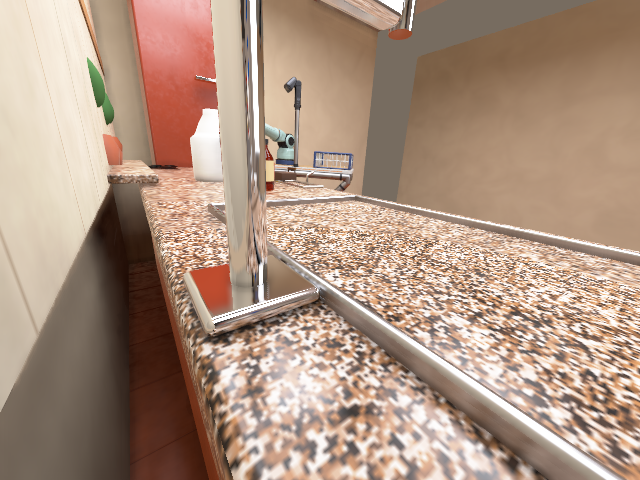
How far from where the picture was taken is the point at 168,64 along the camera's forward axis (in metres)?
1.77

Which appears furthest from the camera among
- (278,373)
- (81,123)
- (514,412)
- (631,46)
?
(631,46)

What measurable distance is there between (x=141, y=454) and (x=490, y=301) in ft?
4.14

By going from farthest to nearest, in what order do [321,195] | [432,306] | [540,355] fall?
[321,195] → [432,306] → [540,355]

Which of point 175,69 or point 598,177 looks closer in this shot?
point 175,69

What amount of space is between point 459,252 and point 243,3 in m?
0.38

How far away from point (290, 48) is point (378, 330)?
129.52 inches

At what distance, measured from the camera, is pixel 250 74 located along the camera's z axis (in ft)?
0.56

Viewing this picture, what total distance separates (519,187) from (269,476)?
416.4cm

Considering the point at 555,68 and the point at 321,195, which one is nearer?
the point at 321,195

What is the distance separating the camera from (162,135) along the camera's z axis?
1.87 m

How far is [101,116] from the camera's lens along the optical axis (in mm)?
1026

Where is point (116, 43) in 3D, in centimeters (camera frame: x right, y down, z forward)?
(-156.2, -150.8, 190.2)

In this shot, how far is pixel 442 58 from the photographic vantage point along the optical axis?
3.76 meters

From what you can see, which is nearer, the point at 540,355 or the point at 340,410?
the point at 340,410

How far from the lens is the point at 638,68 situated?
237.0 cm

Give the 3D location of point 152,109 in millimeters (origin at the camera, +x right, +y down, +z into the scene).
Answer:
(-1210, -943, 1791)

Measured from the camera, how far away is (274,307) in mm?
197

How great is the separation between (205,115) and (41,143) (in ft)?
3.10

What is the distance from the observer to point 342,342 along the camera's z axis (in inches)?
7.03

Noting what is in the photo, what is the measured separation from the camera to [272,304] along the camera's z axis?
0.20 m

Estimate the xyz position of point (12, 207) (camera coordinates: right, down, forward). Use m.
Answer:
(-0.208, -0.022, 0.168)

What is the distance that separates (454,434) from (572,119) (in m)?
4.08
